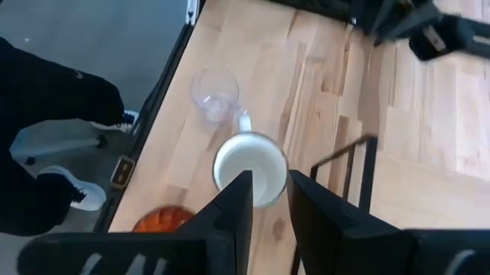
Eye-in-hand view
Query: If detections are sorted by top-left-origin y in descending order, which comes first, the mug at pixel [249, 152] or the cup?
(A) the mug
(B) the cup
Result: A
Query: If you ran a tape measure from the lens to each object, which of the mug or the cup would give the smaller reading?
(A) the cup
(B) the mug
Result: B
